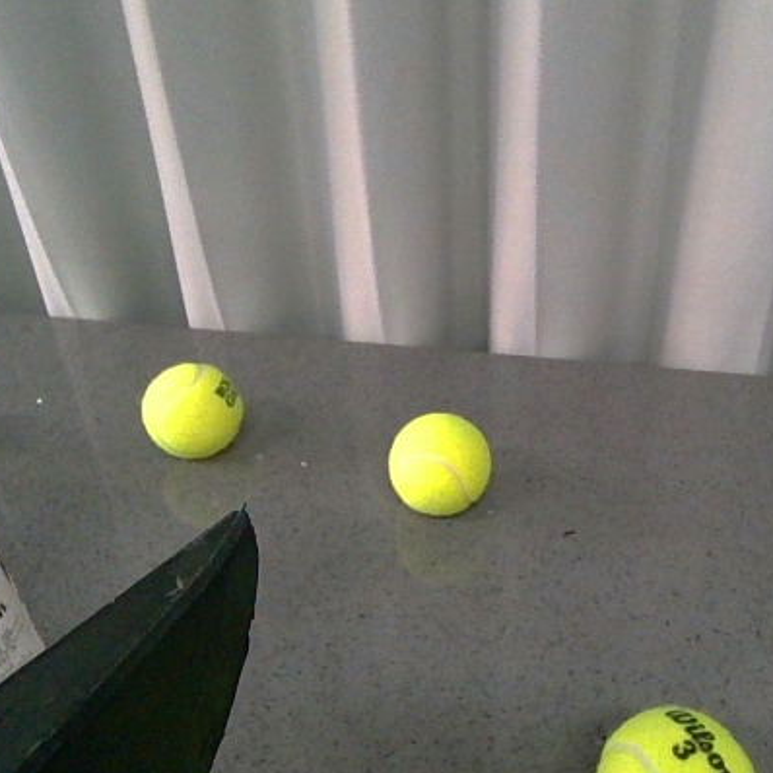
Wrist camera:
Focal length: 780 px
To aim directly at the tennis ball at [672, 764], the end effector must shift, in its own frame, down.
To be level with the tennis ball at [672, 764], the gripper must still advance 0.108 meters.
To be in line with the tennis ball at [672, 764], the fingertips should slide 0.058 meters right.
